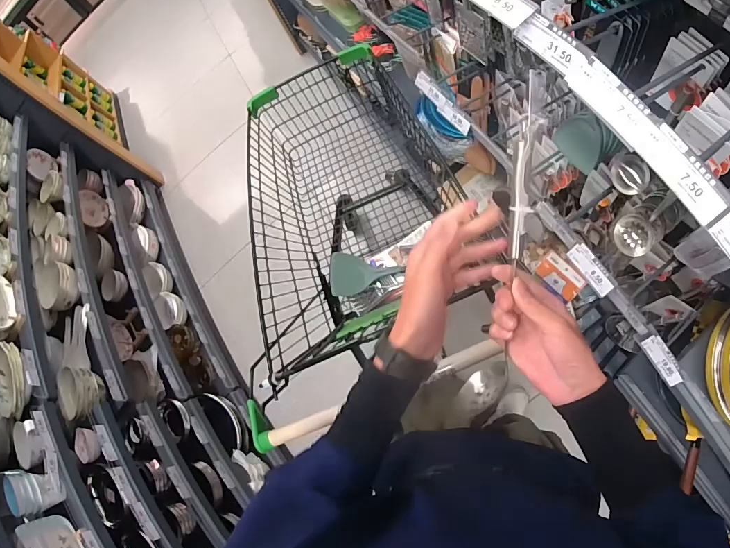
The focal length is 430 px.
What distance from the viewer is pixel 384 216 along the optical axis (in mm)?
1261

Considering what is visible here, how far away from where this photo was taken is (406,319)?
1.250 ft

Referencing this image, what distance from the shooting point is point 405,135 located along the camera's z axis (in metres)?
1.31

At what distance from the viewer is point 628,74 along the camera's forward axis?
1.531 ft

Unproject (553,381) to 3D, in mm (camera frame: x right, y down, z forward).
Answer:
(170, 99, 356)

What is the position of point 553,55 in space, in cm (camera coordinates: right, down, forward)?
(17.7, -22.9, 36.7)

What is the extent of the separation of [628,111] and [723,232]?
0.470 ft

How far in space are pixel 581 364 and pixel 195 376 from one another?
174.8 centimetres

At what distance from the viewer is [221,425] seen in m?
1.51

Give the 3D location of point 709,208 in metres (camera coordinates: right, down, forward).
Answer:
(0.294, -0.064, 0.281)

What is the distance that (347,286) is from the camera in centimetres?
117.5

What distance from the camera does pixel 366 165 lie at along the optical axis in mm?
1298

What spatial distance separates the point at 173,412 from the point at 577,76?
147.9 cm

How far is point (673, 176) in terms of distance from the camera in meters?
0.30

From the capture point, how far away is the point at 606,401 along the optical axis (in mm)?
332

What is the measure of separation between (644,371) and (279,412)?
1486mm
